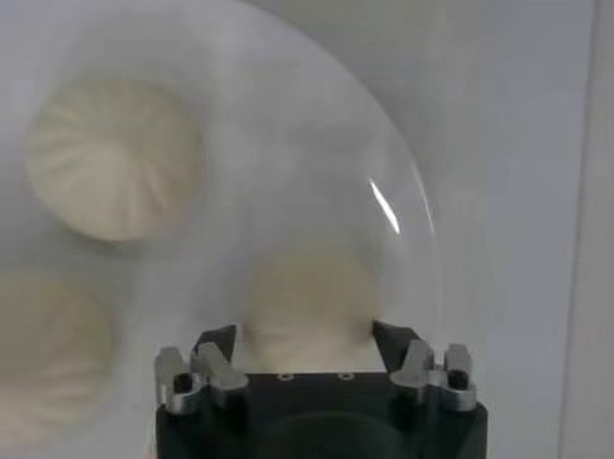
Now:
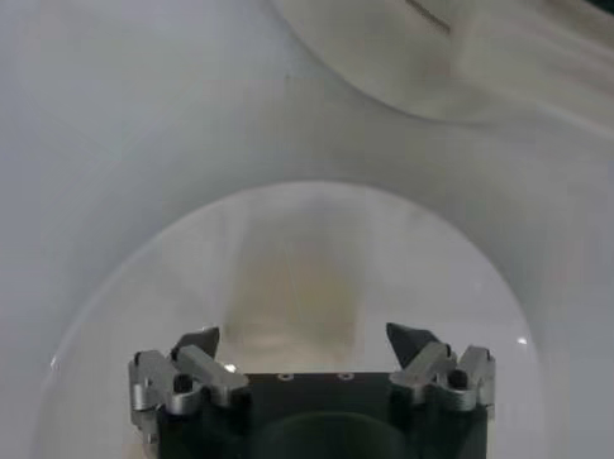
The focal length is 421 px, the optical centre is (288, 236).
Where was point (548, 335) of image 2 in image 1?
[440, 167]
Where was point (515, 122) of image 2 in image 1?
out of view
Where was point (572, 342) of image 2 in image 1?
[467, 172]
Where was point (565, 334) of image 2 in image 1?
[458, 164]
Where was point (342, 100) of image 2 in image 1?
out of view
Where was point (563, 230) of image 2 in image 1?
[443, 50]
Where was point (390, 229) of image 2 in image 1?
[225, 38]
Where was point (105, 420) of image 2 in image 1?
out of view
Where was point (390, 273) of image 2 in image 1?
[237, 96]
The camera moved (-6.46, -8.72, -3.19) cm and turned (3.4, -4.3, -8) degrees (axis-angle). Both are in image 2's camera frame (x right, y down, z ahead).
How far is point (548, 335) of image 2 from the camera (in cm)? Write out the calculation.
Match in image 1: (440, 167)
Lens distortion: small
Corrected for the turn = (440, 167) rotated by (-3.4, 4.3, 8) degrees = (482, 215)
Parallax in y = 215 - 335 = -120 px
Pixels from centre = 215 - 236 = -21 px
Depth = (focal length · move down - pixels from centre · move ahead) / parallax = (421 · (-8.72) - (-21) · (-3.19)) / (-120) = (-3671.12 - 66.99) / (-120) = -3738.11 / (-120) = 31.2 cm
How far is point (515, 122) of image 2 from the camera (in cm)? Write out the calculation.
Match in image 1: out of view, so can't triangulate
Depth ≈ 30.2 cm
